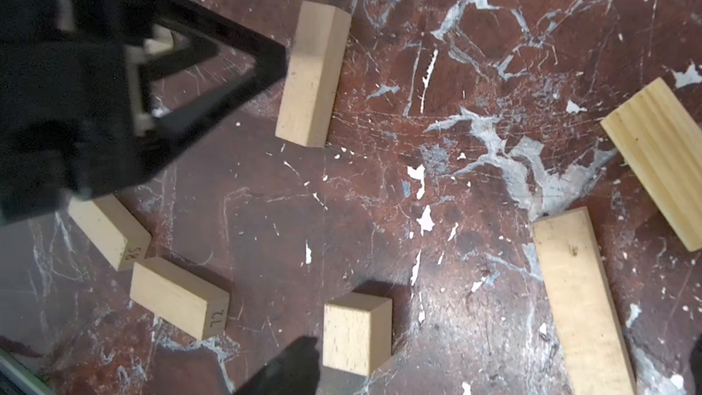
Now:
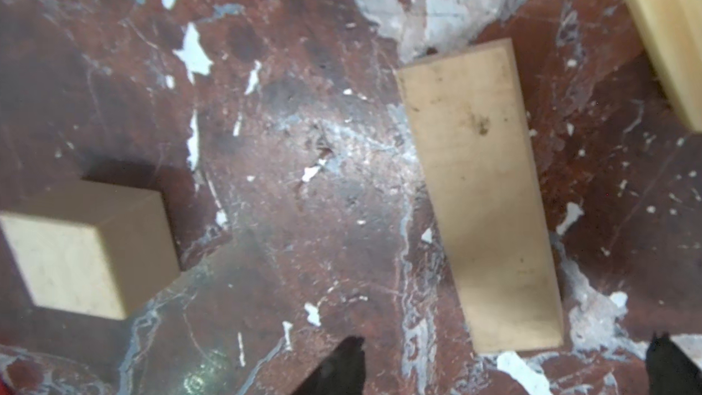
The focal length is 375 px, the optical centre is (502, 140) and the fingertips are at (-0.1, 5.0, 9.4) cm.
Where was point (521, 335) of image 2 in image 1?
[607, 394]
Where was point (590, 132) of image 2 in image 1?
[637, 257]
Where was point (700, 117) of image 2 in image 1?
[689, 243]
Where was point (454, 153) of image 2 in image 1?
[559, 266]
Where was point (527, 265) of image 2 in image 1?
[606, 338]
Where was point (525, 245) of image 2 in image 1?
[603, 324]
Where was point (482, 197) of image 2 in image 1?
[576, 292]
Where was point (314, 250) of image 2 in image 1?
[473, 339]
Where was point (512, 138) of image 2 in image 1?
[590, 257]
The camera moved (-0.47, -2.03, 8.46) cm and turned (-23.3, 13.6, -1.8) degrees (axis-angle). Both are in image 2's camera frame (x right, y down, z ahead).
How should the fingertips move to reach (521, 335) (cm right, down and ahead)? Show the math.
Match in image 1: (607, 394)
Lens distortion: small
Without the rotation = (607, 394) rotated by (23.3, -13.6, 1.8) degrees = (501, 208)
Parallax in y = 208 − 335 = -127 px
Pixels from centre = 208 − 140 = 68 px
Depth = (focal length × move down − pixels from centre × move ahead) / parallax = (375 × (-2.03) − 68 × 8.46) / (-127) = (-761.25 − 575.28) / (-127) = -1336.53 / (-127) = 10.5 cm
Right of the camera ≈ 0.5 cm
Down from the camera ≈ 5.2 cm
Offset = (right, down, depth) − fingertips = (0.5, 5.2, 10.5) − (-0.1, 5.0, 9.4) = (0.6, 0.2, 1.1) cm
If I closed now, would that point be between the fingertips? maybe
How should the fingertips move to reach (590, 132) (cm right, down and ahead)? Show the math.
Match in image 1: (637, 257)
Lens distortion: small
Without the rotation = (637, 257) rotated by (23.3, -13.6, 1.8) degrees = (537, 101)
Parallax in x = 537 − 590 = -53 px
Pixels from centre = 537 − 502 = 35 px
Depth = (focal length × move right − pixels from centre × move ahead) / parallax = (375 × (-0.47) − 35 × 8.46) / (-53) = (-176.25 − 296.1) / (-53) = -472.35 / (-53) = 8.9 cm
Right of the camera = (x − centre x) × depth / focal length = (590 − 502) × 8.9 / 375 = 2.1 cm
Down from the camera = (y − centre y) × depth / focal length = (132 − 140) × 8.9 / 375 = -0.2 cm
Offset = (right, down, depth) − fingertips = (2.1, -0.2, 8.9) − (-0.1, 5.0, 9.4) = (2.2, -5.2, -0.5) cm
If I closed now, would that point be between the fingertips? no
